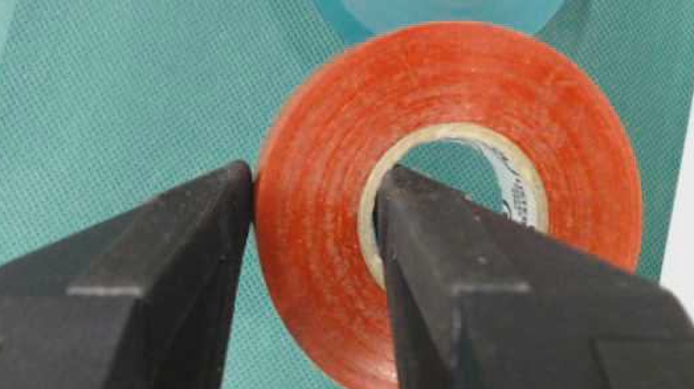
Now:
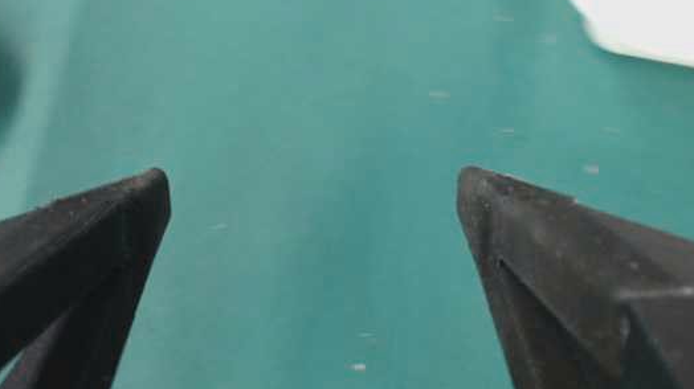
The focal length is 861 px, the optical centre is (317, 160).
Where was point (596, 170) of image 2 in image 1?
out of view
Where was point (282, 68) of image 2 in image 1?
out of view
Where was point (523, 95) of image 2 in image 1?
out of view
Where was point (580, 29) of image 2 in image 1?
out of view
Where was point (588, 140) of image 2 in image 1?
out of view
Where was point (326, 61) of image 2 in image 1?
out of view
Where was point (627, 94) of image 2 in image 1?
out of view
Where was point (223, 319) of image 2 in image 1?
out of view
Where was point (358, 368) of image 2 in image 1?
out of view
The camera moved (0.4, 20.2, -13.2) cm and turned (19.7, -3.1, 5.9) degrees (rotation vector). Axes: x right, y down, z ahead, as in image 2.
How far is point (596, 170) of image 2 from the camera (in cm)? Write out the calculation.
Match in image 1: out of view, so can't triangulate
Estimated depth ≈ 28.5 cm
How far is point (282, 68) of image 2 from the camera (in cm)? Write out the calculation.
Match in image 1: out of view, so can't triangulate
Estimated depth ≈ 29.0 cm
